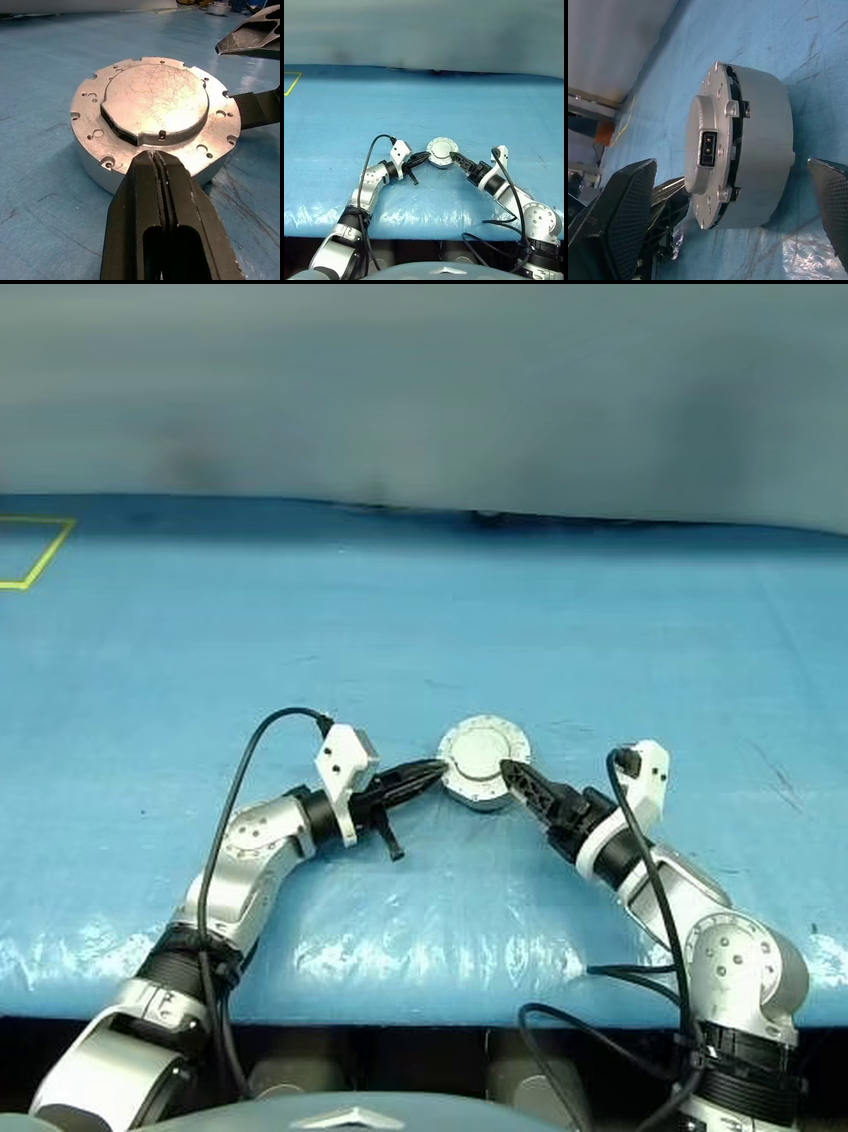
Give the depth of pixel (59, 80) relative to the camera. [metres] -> 0.244m
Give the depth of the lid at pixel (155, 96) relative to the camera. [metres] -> 0.129m
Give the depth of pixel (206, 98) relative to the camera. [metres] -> 0.131m
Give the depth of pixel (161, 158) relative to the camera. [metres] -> 0.096m
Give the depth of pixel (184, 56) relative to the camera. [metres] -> 0.380m
